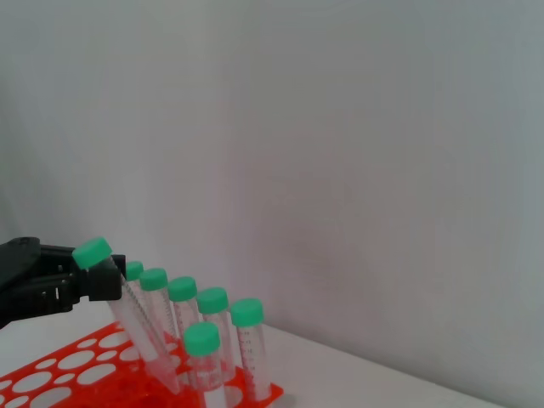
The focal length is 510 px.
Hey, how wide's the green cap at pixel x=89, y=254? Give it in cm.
1.5 centimeters.

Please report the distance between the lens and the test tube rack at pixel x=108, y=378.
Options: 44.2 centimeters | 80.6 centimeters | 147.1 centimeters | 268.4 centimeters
44.2 centimeters

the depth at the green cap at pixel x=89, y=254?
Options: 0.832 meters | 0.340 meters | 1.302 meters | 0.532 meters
0.340 meters

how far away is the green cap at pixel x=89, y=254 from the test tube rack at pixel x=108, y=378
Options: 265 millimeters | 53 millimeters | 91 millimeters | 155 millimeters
155 millimeters

